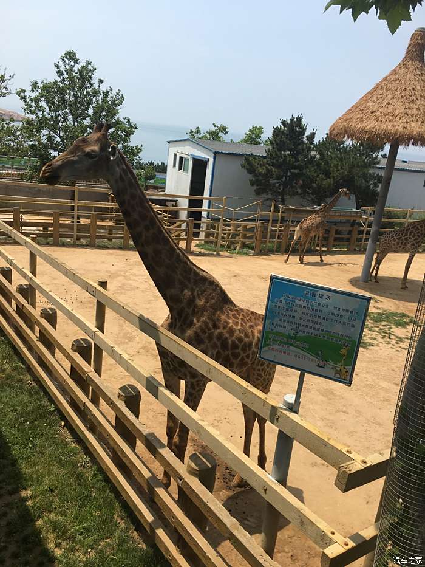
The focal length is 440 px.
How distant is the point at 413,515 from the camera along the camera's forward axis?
5.68 ft

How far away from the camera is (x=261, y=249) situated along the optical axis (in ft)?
52.1

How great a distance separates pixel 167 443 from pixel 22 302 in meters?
2.57

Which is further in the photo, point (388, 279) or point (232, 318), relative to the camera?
point (388, 279)

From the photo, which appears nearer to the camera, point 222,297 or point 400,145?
point 222,297

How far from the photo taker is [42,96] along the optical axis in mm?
21312

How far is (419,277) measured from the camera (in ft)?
43.6

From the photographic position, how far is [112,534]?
3.09m

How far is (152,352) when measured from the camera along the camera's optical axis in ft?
21.0

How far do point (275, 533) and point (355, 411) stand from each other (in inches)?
145

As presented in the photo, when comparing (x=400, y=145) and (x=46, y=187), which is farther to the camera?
(x=46, y=187)

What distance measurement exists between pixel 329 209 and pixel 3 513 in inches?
490

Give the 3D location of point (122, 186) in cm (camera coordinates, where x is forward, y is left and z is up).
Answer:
(335, 68, 74)

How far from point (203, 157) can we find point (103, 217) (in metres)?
5.27

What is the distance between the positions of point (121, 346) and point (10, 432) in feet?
8.42

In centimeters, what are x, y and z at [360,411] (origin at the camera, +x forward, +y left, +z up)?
(551, -185, -159)

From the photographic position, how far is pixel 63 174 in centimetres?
327

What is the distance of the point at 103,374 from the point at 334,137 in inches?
381

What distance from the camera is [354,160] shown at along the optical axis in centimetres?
1953

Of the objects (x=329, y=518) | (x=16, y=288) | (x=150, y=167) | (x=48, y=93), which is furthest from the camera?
(x=150, y=167)

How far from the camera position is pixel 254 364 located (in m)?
3.85

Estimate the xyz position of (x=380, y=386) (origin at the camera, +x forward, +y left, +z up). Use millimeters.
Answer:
(6223, -2375, -1455)

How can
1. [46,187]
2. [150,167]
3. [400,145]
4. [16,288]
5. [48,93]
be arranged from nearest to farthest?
[16,288], [400,145], [46,187], [48,93], [150,167]
